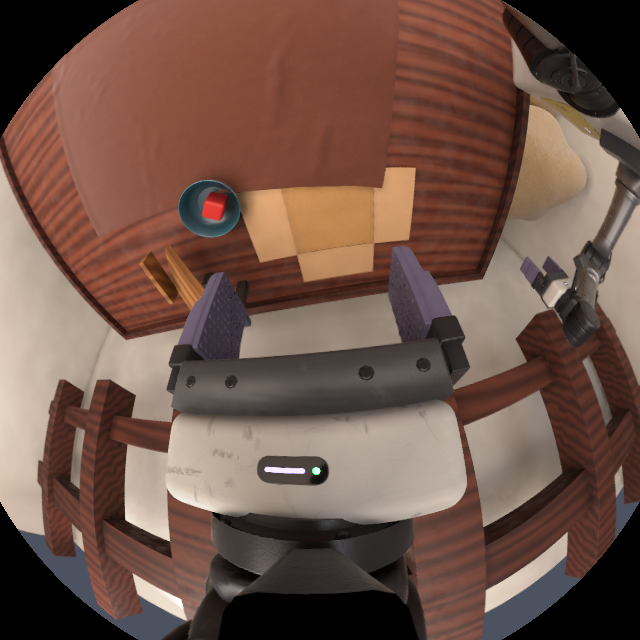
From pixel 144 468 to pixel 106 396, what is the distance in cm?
47.1

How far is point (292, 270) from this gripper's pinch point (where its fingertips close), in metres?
0.54

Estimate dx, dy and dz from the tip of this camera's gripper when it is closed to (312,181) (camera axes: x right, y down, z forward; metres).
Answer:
(-0.011, -0.290, 0.304)

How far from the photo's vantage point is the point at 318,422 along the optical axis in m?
0.06

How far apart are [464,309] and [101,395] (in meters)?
1.74

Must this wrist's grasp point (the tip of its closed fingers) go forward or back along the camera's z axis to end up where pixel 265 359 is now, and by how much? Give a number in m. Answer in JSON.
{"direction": "back", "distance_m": 0.059}

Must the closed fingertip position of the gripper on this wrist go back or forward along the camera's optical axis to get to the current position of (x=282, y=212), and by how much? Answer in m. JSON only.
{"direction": "forward", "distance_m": 0.364}

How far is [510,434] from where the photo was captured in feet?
1.95

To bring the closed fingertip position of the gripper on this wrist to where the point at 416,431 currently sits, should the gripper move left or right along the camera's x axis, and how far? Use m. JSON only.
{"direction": "right", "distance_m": 0.031}

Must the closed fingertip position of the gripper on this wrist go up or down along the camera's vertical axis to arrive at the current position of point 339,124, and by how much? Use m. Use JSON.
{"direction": "up", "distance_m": 0.384}

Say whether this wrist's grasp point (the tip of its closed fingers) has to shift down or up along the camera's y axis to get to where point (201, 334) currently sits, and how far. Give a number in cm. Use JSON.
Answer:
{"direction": "down", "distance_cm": 2.9}

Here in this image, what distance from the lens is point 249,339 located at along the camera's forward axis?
1085mm

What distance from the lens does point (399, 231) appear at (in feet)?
1.84

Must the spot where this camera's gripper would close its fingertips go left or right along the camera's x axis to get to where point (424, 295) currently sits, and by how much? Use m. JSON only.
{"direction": "right", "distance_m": 0.049}

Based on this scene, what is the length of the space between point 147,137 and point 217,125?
17.7 cm

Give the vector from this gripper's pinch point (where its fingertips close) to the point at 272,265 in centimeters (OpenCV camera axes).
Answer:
(-13.3, -13.7, 49.7)

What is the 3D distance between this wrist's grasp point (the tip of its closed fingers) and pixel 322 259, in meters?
0.52

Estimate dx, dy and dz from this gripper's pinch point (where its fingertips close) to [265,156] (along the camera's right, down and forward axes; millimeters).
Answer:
(-111, -329, 248)

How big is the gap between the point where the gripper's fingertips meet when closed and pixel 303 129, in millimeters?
425

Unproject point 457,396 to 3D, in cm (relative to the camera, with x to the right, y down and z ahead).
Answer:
(35.8, 19.9, 47.8)
